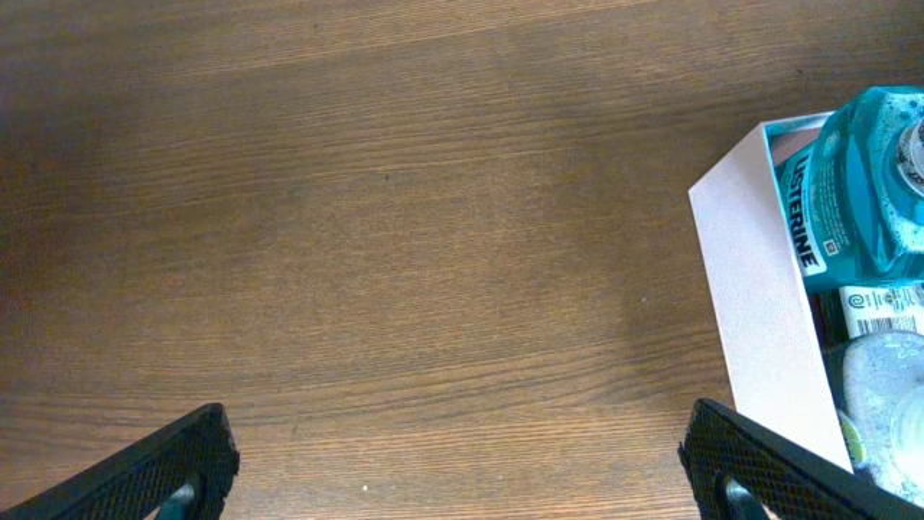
range to the bottle @ (852, 179) (mm): 180
the bottle @ (852, 179) sideways distance from gripper (mm; use signs: + is right): 152
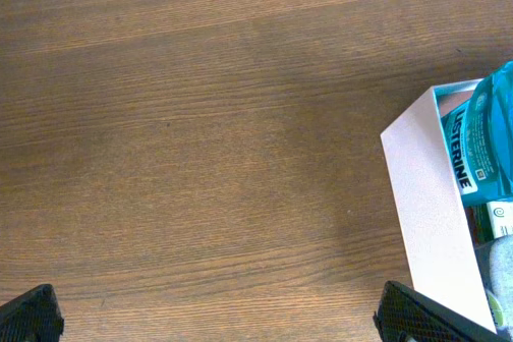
range to the bottle @ (496, 126) (mm): 180
the bottle @ (496, 126) sideways distance from gripper (mm; count right as positive): 151
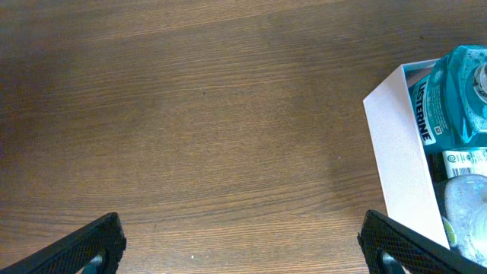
range to the bottle @ (449, 94) (mm): 180
the bottle @ (449, 94) sideways distance from gripper (mm; count right as positive): 152
